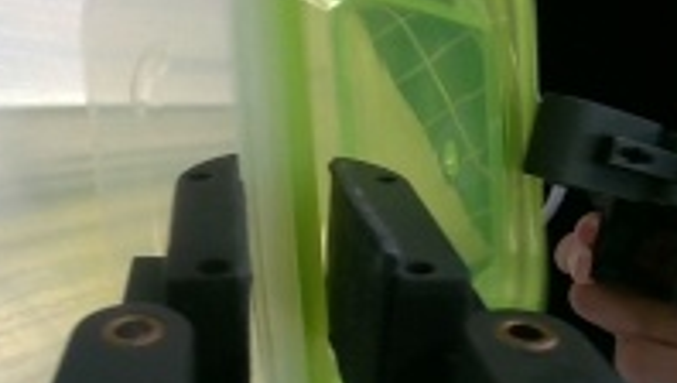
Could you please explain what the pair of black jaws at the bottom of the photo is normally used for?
They are normally used for gripping and holding objects.

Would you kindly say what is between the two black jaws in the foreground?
A green and whitish plastic edge

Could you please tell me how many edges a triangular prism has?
Nine edges

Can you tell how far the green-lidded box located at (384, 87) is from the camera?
8.2 inches.

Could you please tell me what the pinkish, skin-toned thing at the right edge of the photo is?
Part of a person's hand

